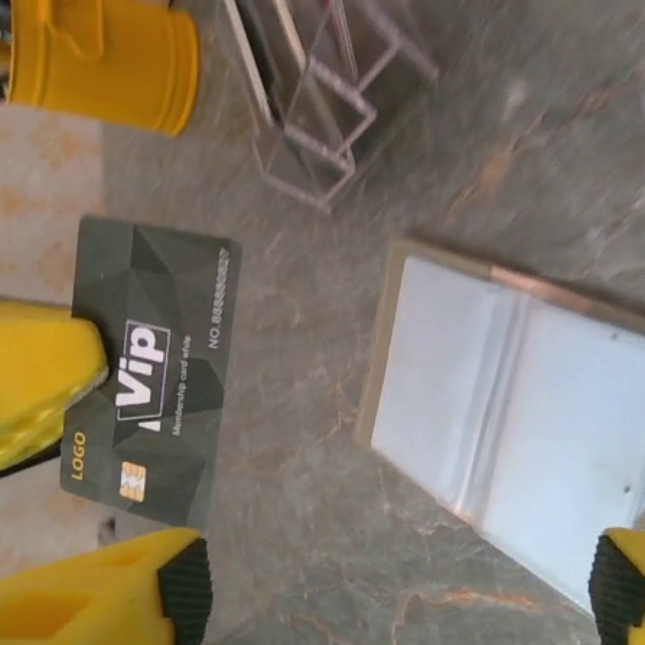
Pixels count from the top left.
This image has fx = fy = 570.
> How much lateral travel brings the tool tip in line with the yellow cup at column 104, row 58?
Left: 19.6 centimeters
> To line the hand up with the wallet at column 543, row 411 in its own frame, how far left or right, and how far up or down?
Right: 5.0 centimeters and down: 3.5 centimeters
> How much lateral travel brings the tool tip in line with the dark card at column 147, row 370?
Left: 7.2 centimeters
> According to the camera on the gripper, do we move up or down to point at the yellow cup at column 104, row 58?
Up
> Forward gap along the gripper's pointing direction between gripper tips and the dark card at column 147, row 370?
Approx. 7.3 centimeters
